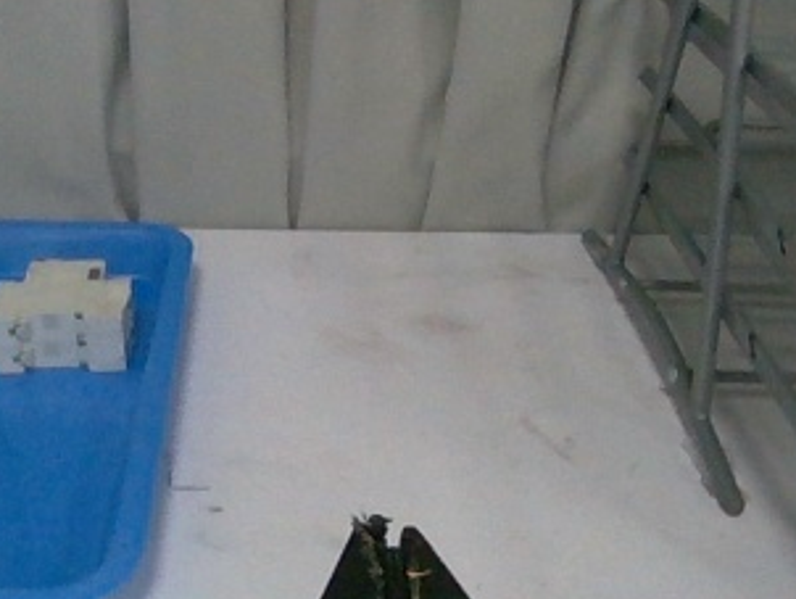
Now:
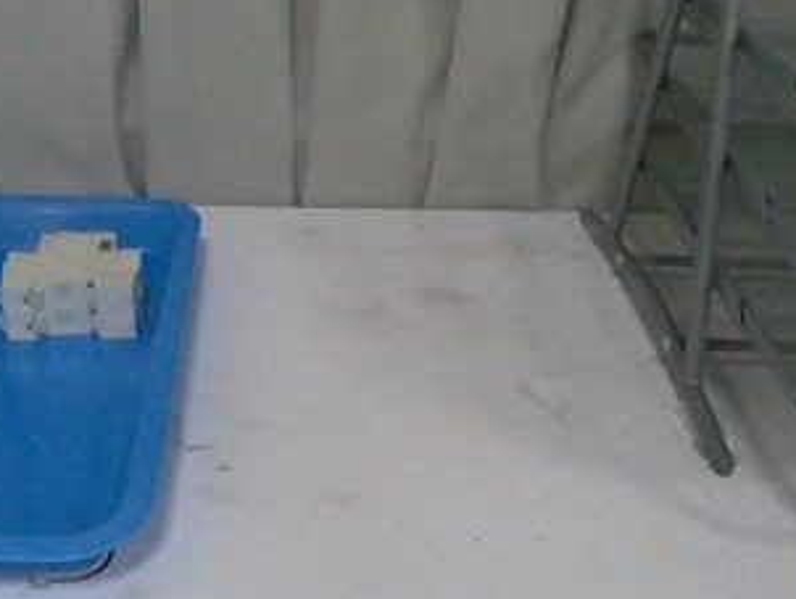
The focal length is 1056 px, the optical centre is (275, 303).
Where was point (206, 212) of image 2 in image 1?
[200, 236]
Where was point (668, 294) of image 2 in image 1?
[672, 321]
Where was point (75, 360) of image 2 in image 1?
[63, 394]
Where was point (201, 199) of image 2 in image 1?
[194, 223]
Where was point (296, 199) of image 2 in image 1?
[291, 222]
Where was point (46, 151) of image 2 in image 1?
[34, 174]
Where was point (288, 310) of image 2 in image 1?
[283, 339]
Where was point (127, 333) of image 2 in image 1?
[117, 366]
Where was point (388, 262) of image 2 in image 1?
[386, 287]
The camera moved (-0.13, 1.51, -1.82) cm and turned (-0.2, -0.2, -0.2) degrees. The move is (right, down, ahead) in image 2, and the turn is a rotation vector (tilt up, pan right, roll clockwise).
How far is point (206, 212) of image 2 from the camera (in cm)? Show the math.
In image 1: (200, 236)
Lens distortion: small
Without the rotation = (200, 236) rotated by (0.2, 0.2, 0.2) degrees = (204, 232)
Parallax in y = 232 - 212 = 20 px
Pixels from centre = 232 - 303 = -71 px
Depth = (focal length * move down - pixels from centre * move ahead) / parallax = (1056 * 1.51 - (-71) * (-1.82)) / 20 = (1594.56 - 129.22) / 20 = 1465.34 / 20 = 73.3 cm
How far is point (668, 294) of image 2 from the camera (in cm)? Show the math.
In image 1: (672, 321)
Lens distortion: small
Without the rotation = (672, 321) rotated by (0.2, 0.2, 0.2) degrees = (676, 319)
Parallax in y = 319 - 294 = 25 px
Pixels from centre = 319 - 303 = 16 px
Depth = (focal length * move down - pixels from centre * move ahead) / parallax = (1056 * 1.51 - 16 * (-1.82)) / 25 = (1594.56 - (-29.12)) / 25 = 1623.68 / 25 = 64.9 cm
